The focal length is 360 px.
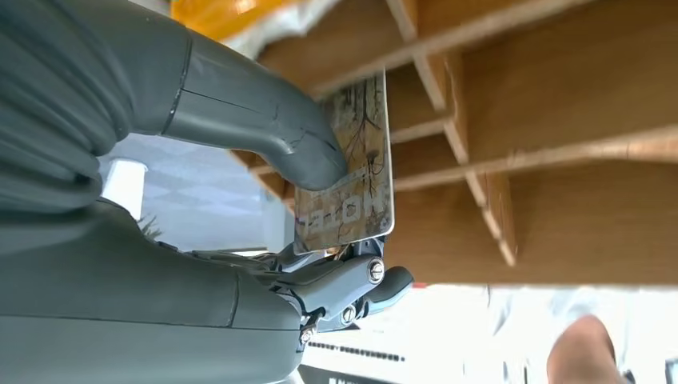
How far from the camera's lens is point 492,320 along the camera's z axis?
2.129ft

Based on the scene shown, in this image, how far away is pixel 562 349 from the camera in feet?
1.96

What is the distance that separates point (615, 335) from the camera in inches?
23.48

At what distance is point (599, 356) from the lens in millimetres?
575

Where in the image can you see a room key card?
(352, 171)

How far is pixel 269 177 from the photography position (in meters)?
0.18
